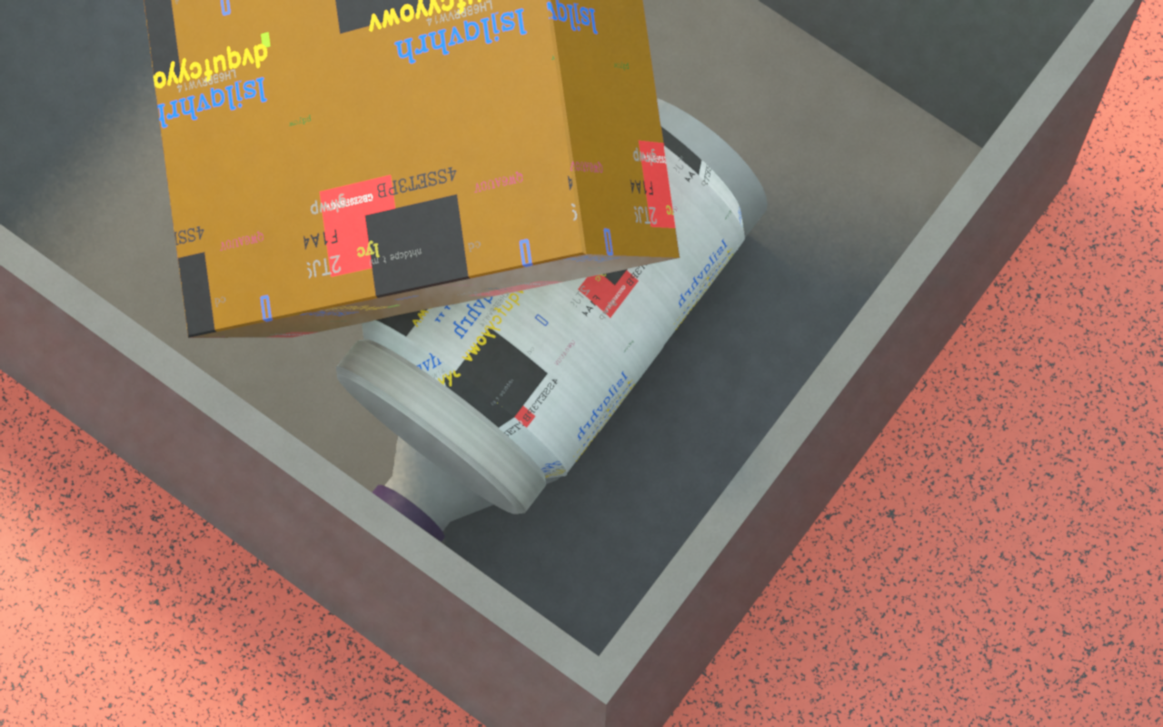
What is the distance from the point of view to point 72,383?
101.2cm

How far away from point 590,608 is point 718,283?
0.13 meters

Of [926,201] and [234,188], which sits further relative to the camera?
[926,201]

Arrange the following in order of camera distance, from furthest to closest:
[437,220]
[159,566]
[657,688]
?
1. [159,566]
2. [657,688]
3. [437,220]

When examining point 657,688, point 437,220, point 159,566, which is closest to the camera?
point 437,220

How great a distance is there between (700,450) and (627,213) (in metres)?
0.22

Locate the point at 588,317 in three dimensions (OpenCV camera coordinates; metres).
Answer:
(0.002, -0.015, 0.933)

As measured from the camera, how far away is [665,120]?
1.04 meters

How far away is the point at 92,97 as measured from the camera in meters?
1.12

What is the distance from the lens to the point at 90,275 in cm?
109.5

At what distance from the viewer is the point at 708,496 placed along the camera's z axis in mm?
1068

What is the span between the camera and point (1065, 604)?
3.471 ft

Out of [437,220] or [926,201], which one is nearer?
[437,220]

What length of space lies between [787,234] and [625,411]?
93 millimetres

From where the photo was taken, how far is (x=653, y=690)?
3.128ft

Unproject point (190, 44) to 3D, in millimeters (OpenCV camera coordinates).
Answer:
(-122, -100, 916)

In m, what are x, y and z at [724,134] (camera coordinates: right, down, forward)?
(0.054, -0.087, 1.115)

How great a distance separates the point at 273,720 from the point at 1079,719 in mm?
287

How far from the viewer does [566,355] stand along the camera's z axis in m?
0.93

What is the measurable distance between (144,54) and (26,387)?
0.14m

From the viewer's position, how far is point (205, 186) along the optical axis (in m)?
0.91

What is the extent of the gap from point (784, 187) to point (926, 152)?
56 mm
